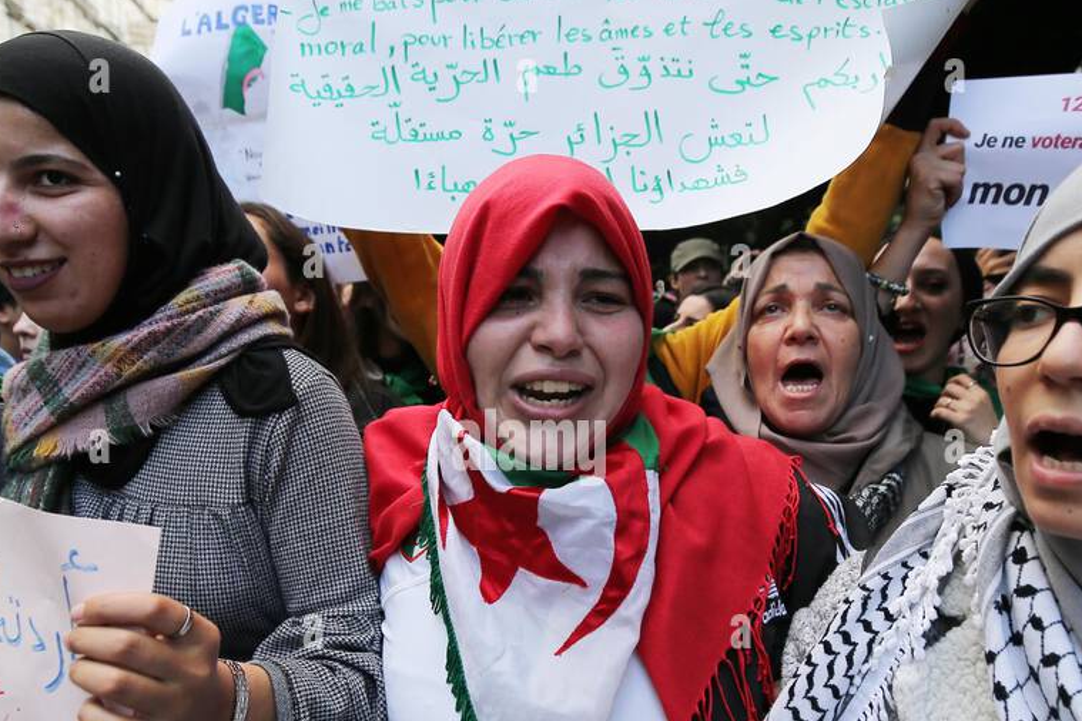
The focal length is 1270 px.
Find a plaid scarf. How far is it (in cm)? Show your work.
Position in the image: (127, 379)
Opposite edges: (2, 490), (268, 289)
Span in pixels = sqrt((268 - 2)^2 + (490 - 289)^2) = 333 px
Actual span: about 23.8 cm
Distance = focal length * actual span / span in pixels = 1270 * 23.8 / 333 = 90.8 cm
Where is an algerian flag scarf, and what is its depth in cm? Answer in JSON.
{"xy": [535, 620], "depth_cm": 84.6}
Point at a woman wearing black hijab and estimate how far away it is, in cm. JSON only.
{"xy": [177, 443], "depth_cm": 89.6}
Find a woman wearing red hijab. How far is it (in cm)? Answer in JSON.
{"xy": [586, 567], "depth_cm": 84.9}
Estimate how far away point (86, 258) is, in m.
0.901
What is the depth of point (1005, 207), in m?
1.391
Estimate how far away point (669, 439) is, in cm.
91.3
